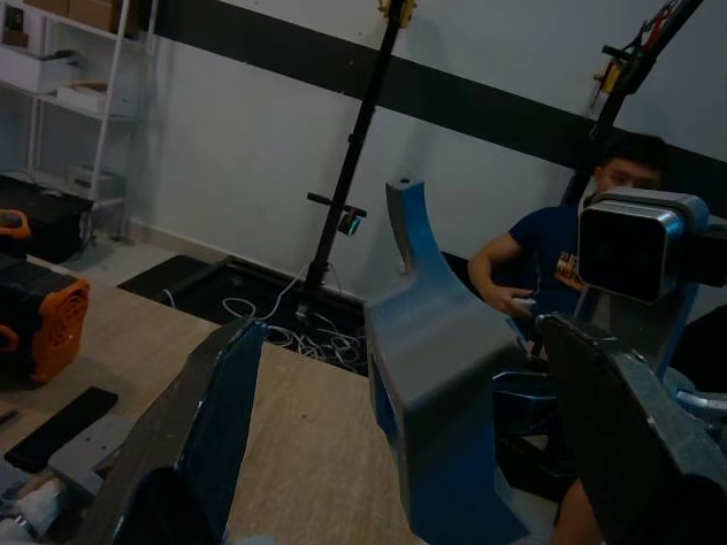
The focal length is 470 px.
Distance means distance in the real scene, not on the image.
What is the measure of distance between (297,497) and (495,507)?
0.829 ft

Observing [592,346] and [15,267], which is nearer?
[592,346]

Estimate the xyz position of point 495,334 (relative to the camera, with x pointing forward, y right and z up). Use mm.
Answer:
(123, 35, -16)

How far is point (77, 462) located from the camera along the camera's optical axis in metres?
0.280

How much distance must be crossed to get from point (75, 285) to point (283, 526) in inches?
9.81

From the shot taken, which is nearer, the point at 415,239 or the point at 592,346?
the point at 592,346

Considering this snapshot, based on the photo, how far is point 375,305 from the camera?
0.160 metres

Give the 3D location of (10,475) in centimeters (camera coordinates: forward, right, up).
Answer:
(27.5, -20.7, -11.9)

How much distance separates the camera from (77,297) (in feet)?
1.249

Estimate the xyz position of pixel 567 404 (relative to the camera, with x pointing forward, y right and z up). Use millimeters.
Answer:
(95, 42, -27)

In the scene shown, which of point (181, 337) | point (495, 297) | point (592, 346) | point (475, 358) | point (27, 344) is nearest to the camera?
point (592, 346)

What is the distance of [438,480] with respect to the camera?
0.125 meters

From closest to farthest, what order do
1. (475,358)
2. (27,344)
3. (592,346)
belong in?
(592,346), (475,358), (27,344)

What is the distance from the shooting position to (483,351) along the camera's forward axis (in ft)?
0.392

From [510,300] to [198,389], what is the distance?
128.0cm

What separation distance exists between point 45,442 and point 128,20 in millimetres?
1849

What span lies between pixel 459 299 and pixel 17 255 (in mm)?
441

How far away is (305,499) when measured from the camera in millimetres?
347

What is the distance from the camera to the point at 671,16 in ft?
4.455

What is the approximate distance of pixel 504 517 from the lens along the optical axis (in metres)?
0.135

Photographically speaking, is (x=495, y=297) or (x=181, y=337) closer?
(x=181, y=337)

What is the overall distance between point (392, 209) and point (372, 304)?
0.034 m

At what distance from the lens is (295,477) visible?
364 millimetres
